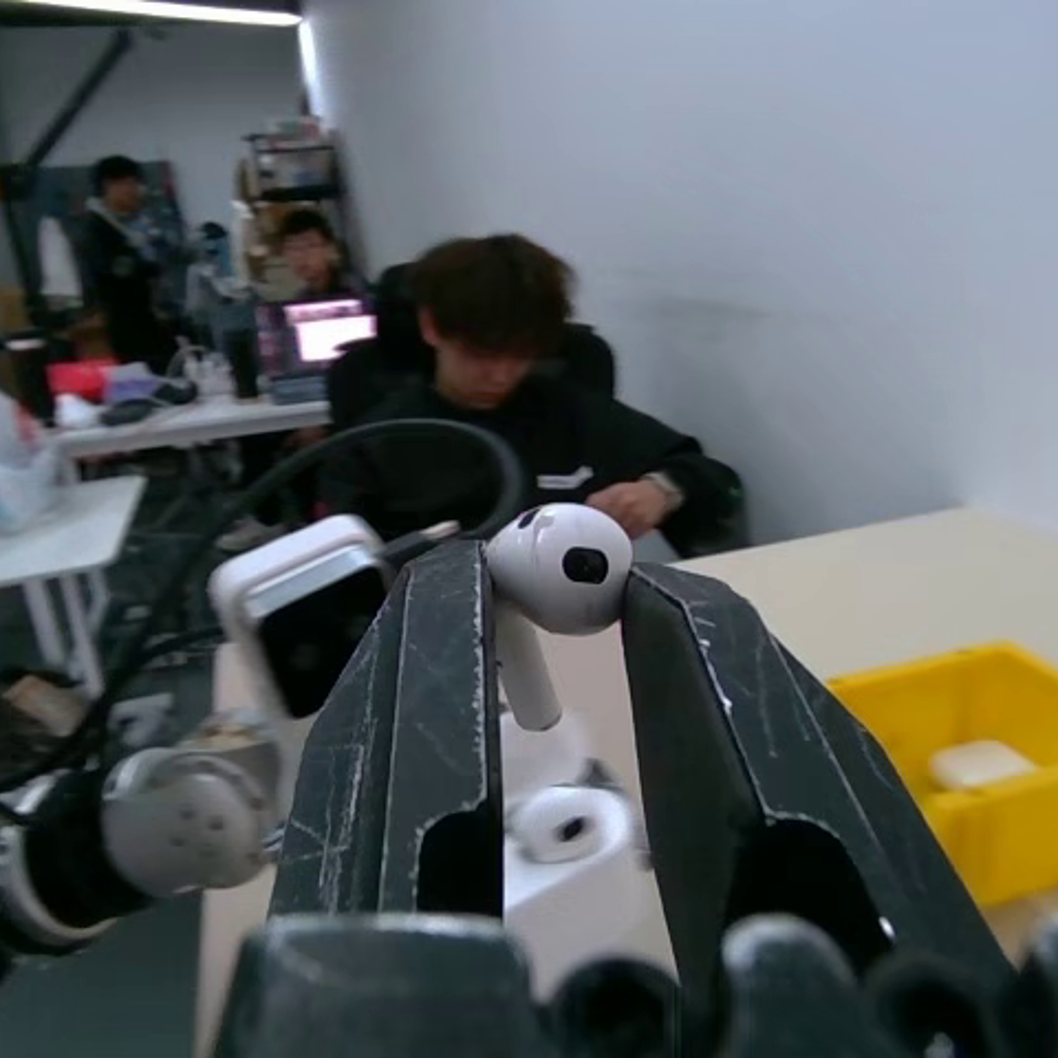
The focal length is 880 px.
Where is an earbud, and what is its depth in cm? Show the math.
Pixel: (560, 560)
Endpoints: (559, 505), (559, 633)
Size in the image = 633 - 505 = 128 px
Real size ≈ 1.5 cm
Distance = focal length · real size / size in the image = 880 · 1.5 / 128 = 10.3 cm
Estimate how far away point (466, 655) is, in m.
0.07
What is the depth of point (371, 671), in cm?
7.2
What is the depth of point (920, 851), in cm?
6.0
